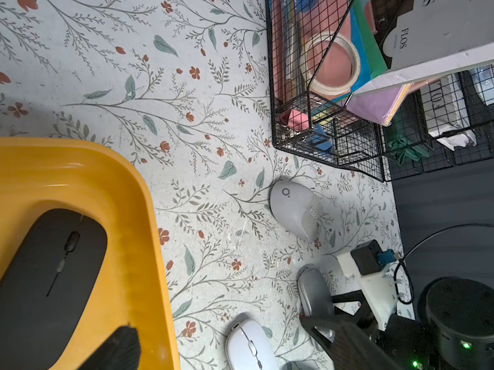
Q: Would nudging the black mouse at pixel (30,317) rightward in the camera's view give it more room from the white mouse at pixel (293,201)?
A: no
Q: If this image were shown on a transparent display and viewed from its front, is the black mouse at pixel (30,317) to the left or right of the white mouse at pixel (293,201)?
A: left
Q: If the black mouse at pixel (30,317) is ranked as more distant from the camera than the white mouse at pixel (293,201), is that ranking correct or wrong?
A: wrong
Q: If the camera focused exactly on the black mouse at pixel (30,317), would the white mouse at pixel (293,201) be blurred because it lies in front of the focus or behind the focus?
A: behind the focus
